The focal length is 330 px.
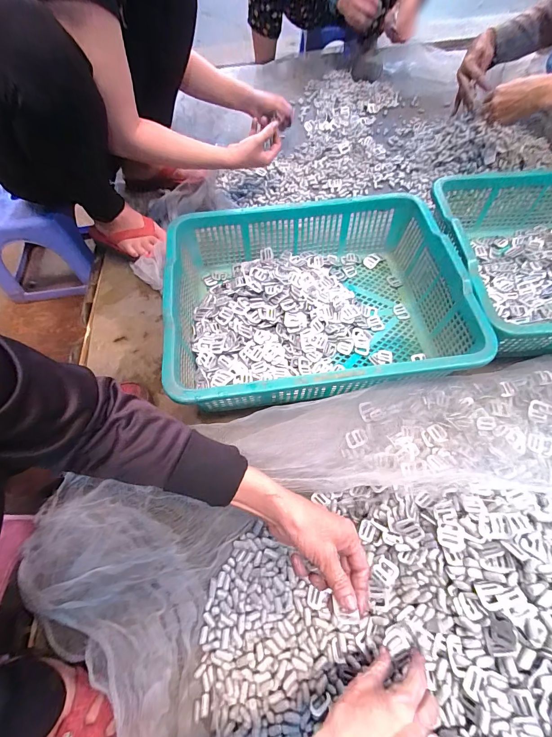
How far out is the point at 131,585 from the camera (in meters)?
0.400

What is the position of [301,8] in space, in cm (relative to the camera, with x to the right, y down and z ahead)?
(9.1, -128.4, 117.6)

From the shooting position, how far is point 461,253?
0.572m

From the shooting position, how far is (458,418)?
48.9 centimetres

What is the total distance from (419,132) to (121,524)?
126.7 centimetres

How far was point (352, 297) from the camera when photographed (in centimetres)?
65.7

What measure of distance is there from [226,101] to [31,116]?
0.546 metres

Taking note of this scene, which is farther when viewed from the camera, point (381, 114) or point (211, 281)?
point (381, 114)

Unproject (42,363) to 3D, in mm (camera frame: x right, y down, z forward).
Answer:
(-188, -4, 265)

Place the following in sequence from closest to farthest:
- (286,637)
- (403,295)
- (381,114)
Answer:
(286,637) → (403,295) → (381,114)

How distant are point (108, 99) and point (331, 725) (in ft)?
2.688

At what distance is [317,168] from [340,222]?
1.101 feet

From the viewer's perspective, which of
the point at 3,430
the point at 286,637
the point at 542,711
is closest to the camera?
the point at 3,430

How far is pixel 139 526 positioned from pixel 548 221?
103.0 cm

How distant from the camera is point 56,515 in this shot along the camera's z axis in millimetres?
426

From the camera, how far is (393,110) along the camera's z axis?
110.5 centimetres

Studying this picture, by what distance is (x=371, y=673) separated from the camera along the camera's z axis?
0.331 meters

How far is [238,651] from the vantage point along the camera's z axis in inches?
15.45

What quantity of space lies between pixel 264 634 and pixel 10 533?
0.403 metres

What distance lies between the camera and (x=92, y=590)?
1.284ft

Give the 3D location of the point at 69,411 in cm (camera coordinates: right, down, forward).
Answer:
(-17.5, 3.6, 27.8)

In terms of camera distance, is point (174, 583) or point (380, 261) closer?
point (174, 583)

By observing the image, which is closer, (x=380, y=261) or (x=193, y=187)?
(x=380, y=261)
